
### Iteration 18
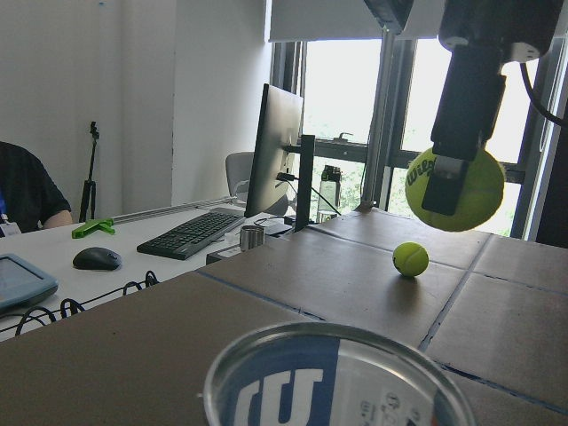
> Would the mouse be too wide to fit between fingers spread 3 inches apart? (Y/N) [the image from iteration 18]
N

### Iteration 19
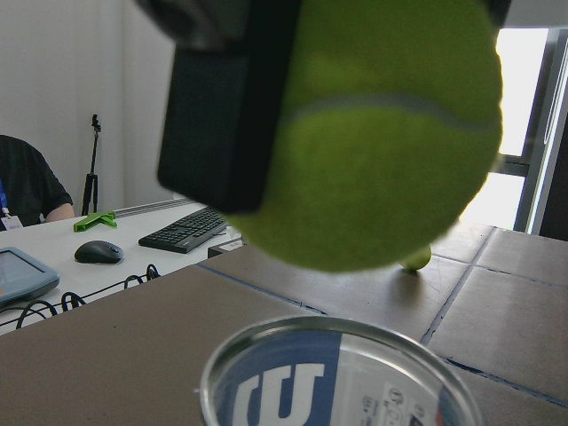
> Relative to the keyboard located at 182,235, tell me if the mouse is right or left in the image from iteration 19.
left
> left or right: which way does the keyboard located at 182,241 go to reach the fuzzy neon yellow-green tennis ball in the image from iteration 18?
right
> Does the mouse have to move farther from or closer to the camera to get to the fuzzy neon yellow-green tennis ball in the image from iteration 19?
closer
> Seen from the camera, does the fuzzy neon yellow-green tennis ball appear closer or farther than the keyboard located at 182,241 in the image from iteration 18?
closer
